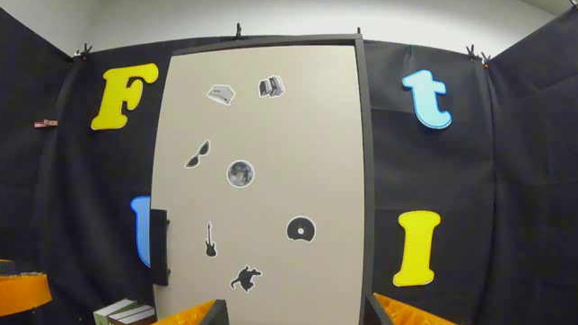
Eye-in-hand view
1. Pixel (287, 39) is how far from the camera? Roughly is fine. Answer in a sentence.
The depth of pixel (287, 39) is 53cm.
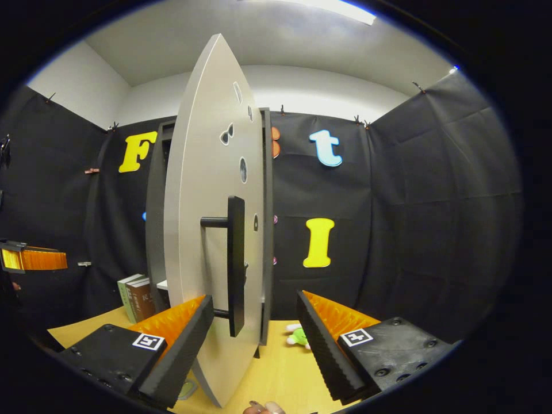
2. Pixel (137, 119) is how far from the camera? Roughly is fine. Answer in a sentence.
The depth of pixel (137, 119) is 109cm.
